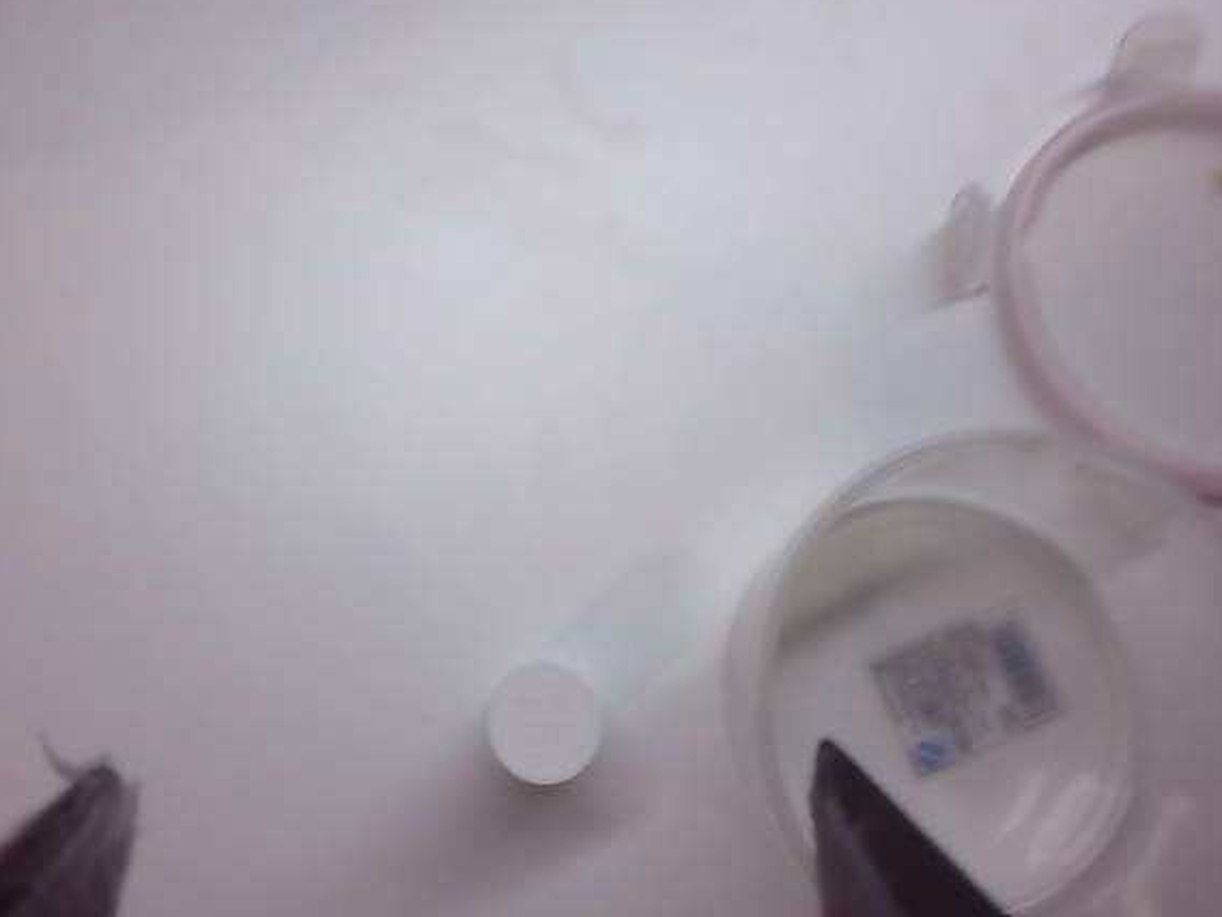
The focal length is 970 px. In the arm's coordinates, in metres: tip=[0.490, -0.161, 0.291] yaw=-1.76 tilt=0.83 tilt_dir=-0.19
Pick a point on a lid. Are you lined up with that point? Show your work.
Lid: pixel (1124, 295)
Going straight down, the gripper lands at: (520, 753)
Offset right in the image ≈ 0.215 m
Offset up in the image ≈ 0.163 m
Image right, in the arm's axes = (cos(yaw), sin(yaw)) = (cos(-1.76), sin(-1.76)) = (-0.188, -0.982)
Image up, in the arm's axes = (-sin(yaw), cos(yaw)) = (0.982, -0.188)
Move = offset right × image right + offset up × image up = 0.215 × (-0.188, -0.982) + 0.163 × (0.982, -0.188) = (0.120, -0.242) m
Goal = tip + move = (0.490, -0.161) + (0.120, -0.242) = (0.610, -0.403) m
Distance to move = √(0.120² + (-0.242)²) = 0.270 m
Lined up (within 0.02 m)? 0.270 ≥ 0.02, so no
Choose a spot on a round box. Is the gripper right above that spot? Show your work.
Round box: pixel (951, 683)
Going straight down, the gripper lands at: (520, 753)
Offset right in the image ≈ 0.144 m
Offset up in the image ≈ 0.025 m
Image right, in the arm's axes = (cos(yaw), sin(yaw)) = (cos(-1.76), sin(-1.76)) = (-0.188, -0.982)
Image up, in the arm's axes = (-sin(yaw), cos(yaw)) = (0.982, -0.188)
Move = offset right × image right + offset up × image up = 0.144 × (-0.188, -0.982) + 0.025 × (0.982, -0.188) = (-0.003, -0.146) m
Goal = tip + move = (0.490, -0.161) + (-0.003, -0.146) = (0.487, -0.307) m
Distance to move = √((-0.003)² + (-0.146)²) = 0.146 m
Lined up (within 0.02 m)? 0.146 ≥ 0.02, so no
